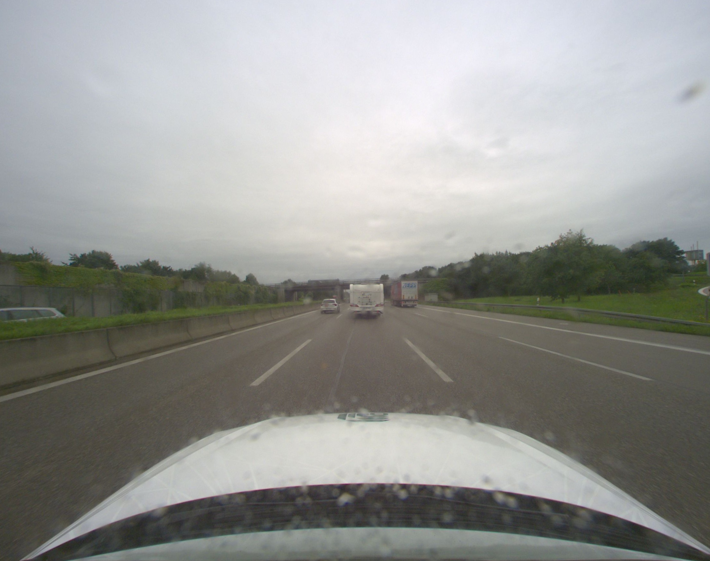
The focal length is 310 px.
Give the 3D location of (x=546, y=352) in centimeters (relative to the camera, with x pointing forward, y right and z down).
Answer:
(810, 512, 189)

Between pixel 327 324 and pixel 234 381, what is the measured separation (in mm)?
12546

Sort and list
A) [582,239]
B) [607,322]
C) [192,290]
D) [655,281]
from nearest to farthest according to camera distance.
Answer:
[607,322] → [582,239] → [192,290] → [655,281]

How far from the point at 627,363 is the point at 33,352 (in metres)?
12.2

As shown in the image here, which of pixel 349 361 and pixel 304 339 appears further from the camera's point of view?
pixel 304 339

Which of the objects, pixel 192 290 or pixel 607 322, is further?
pixel 192 290

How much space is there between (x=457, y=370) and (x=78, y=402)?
20.9 feet

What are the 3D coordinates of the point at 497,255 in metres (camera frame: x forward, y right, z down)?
(78.89, 36.54, -6.20)

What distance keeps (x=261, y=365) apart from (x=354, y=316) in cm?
1418

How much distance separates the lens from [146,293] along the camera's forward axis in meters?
45.5

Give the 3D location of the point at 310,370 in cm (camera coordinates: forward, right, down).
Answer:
(643, -92, 188)

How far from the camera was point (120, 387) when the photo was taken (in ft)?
17.6

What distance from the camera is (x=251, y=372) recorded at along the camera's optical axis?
6321mm

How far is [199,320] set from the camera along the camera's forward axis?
12.3m

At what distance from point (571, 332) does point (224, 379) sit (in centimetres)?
1272

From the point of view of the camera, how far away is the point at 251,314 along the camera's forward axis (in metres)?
18.0

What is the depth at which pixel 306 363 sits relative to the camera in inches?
282

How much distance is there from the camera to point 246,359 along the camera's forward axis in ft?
25.2

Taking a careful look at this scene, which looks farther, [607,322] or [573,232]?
[573,232]

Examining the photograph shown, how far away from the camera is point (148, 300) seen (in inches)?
1786

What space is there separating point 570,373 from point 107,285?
163 feet

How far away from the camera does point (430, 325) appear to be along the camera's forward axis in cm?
1652

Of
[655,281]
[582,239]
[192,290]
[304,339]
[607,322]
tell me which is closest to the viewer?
[304,339]
